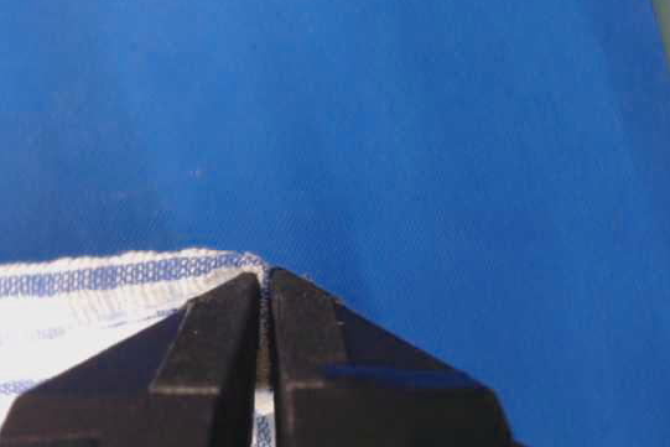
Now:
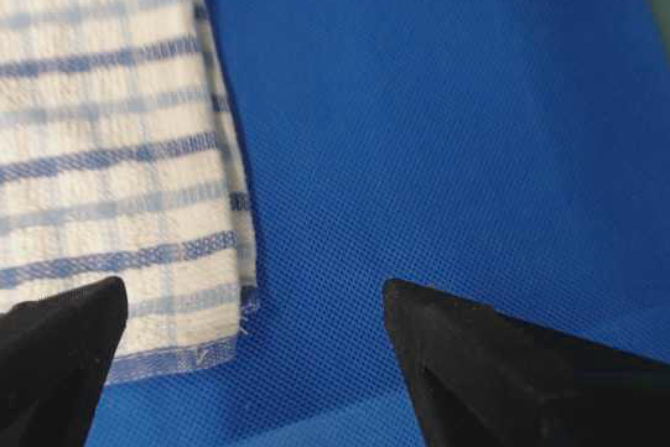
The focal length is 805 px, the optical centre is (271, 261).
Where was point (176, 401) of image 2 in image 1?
out of view
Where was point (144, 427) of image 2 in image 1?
out of view
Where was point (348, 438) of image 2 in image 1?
out of view
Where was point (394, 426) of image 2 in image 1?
out of view
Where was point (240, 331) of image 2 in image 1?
out of view
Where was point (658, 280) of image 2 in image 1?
out of view
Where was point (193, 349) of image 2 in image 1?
out of view
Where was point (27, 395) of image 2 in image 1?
on the gripper
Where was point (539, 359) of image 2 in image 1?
on the gripper
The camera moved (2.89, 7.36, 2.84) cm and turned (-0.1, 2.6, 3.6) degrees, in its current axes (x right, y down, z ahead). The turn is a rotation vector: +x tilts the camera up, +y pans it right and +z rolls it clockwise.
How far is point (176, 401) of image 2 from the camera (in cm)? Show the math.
Same point in image 1: out of view, so can't triangulate
Depth ~ 21.4 cm
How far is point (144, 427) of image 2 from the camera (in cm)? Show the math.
Same point in image 1: out of view, so can't triangulate
Depth ~ 21.1 cm
